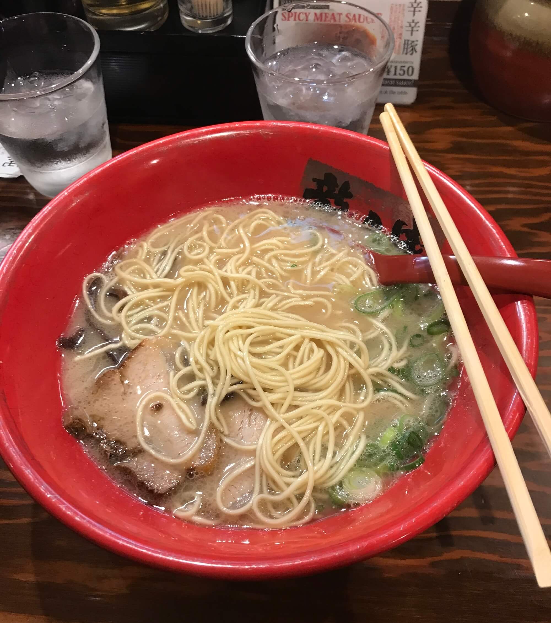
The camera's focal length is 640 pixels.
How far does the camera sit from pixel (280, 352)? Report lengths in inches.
9.7
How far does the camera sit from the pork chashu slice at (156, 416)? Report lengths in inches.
9.2
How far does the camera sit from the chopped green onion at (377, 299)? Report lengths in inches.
10.5
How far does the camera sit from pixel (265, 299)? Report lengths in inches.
10.6
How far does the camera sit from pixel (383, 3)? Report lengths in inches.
12.3
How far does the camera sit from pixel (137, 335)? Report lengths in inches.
10.1
